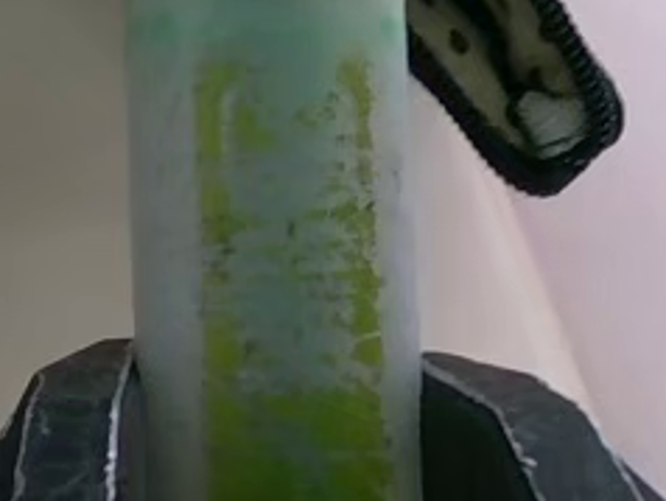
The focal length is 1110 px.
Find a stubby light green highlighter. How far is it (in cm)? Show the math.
Location: (267, 29)
Edges: (136, 256), (410, 245)
Apparent size = sqrt((410 - 136)**2 + (256 - 245)**2) = 274 px
Real size ~ 2.3 cm
Depth = focal length * real size / apparent size = 1110 * 2.3 / 274 = 9.3 cm
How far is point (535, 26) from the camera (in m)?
0.159
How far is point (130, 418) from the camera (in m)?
0.083
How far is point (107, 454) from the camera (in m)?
0.074
